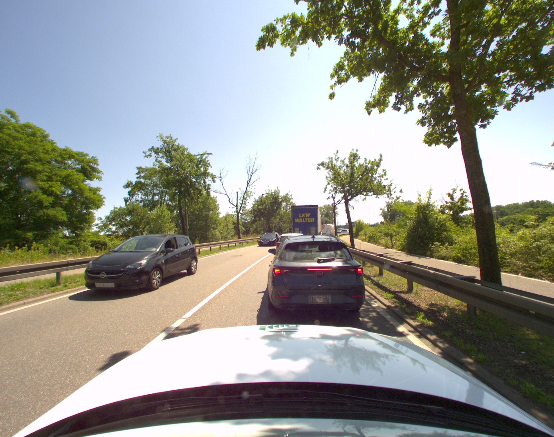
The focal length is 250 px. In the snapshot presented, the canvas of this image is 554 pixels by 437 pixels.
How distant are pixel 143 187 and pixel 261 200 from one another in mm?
18453

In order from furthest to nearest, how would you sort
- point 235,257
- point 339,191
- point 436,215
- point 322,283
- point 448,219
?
1. point 448,219
2. point 339,191
3. point 235,257
4. point 436,215
5. point 322,283

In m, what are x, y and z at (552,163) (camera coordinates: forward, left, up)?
(11.42, -12.29, 2.43)

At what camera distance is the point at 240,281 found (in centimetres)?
766

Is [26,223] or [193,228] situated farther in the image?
[193,228]

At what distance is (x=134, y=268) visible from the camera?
22.1ft

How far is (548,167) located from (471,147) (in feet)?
37.6

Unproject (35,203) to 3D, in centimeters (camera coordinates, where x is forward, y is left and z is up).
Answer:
(1689, 1623, 101)

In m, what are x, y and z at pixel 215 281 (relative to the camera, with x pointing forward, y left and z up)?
(7.72, 1.92, -1.94)

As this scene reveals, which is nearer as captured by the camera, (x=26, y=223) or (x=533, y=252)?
(x=533, y=252)

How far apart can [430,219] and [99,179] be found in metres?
28.0

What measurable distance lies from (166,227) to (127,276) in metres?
20.5

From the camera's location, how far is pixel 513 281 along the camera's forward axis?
6162 millimetres

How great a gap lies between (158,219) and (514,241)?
87.5 ft

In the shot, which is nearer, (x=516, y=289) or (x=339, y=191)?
(x=516, y=289)

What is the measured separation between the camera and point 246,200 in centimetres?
2887

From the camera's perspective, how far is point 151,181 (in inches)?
1693

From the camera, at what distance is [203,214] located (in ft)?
95.8

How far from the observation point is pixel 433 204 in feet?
42.2

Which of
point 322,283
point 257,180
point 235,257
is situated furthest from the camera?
point 257,180

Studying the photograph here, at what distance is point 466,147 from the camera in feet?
14.8

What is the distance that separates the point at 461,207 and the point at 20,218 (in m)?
31.7

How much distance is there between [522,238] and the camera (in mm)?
7284
